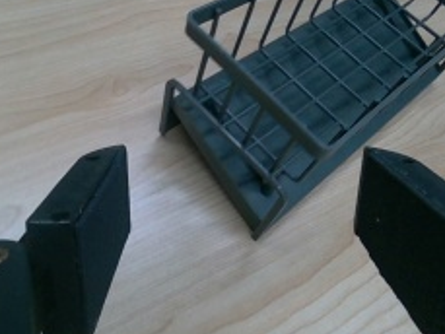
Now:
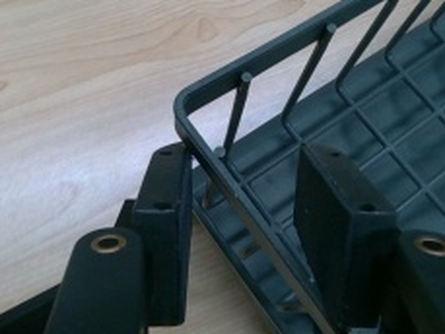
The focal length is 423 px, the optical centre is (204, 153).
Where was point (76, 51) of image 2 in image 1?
[15, 105]
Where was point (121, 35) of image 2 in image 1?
[51, 92]
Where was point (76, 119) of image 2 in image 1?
[17, 156]
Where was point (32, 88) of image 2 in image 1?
out of view
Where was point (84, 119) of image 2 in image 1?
[23, 156]
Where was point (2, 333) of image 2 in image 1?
on the gripper
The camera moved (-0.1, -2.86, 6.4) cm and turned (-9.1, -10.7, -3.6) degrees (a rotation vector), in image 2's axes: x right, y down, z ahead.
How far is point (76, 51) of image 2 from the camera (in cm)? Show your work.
In image 1: (15, 105)
Lens distortion: small
With the camera's turn undone = (15, 105) rotated by (9.1, 10.7, 3.6) degrees = (104, 31)
Parallax in x = 104 − 76 = 28 px
Pixels from centre = 104 − 204 = -100 px
Depth = (focal length × move right − pixels from centre × move ahead) ÷ parallax = (423 × (-0.1) − (-100) × 6.4) ÷ 28 = (-42.3 − (-640)) ÷ 28 = 597.7 ÷ 28 = 21.3 cm
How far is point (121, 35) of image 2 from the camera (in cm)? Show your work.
In image 1: (51, 92)
Lens distortion: small
With the camera's turn undone = (51, 92) rotated by (9.1, 10.7, 3.6) degrees = (138, 19)
Parallax in x = 138 − 121 = 17 px
Pixels from centre = 138 − 204 = -66 px
Depth = (focal length × move right − pixels from centre × move ahead) ÷ parallax = (423 × (-0.1) − (-66) × 6.4) ÷ 17 = (-42.3 − (-422.4)) ÷ 17 = 380.1 ÷ 17 = 22.4 cm
